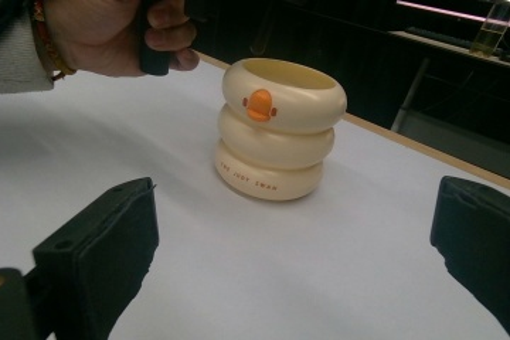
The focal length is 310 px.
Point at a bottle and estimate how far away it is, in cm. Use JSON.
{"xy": [486, 44], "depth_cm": 111.5}
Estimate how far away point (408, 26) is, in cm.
141.5
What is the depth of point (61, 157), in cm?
25.9
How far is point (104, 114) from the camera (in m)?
0.340
